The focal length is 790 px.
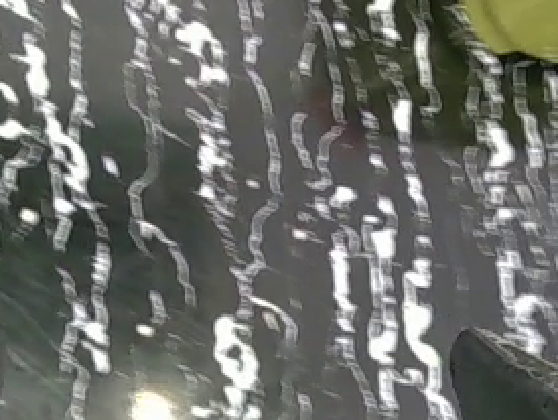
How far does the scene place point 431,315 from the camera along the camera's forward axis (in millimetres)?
596

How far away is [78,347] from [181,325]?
0.07m

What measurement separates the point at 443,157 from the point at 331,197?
13.7cm

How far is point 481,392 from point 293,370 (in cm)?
37.3

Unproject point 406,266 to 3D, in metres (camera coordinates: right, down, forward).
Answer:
(0.094, 0.042, 0.592)

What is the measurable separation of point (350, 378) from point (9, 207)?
25.3cm

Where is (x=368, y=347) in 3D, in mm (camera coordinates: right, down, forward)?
(61, 95, 547)

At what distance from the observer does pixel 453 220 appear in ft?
2.10

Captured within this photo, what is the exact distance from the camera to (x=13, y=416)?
381 millimetres

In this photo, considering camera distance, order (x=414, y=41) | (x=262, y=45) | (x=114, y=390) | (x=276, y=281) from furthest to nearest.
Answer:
(x=414, y=41) → (x=262, y=45) → (x=276, y=281) → (x=114, y=390)

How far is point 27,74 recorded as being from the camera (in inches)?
16.86

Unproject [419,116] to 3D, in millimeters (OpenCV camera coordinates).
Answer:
(111, -74, 640)

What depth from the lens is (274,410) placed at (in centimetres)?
48.5

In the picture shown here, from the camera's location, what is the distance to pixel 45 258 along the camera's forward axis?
41.1cm

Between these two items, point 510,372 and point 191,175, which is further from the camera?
point 191,175

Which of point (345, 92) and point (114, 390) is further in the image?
point (345, 92)

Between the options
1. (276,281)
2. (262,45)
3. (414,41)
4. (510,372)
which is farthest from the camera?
(414,41)

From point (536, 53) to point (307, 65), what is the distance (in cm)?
26.8

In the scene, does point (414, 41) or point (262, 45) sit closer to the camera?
point (262, 45)

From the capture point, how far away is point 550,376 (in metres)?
0.11

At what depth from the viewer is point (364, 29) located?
2.037 feet

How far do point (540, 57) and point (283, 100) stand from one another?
1.151 feet

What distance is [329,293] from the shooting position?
0.54 m
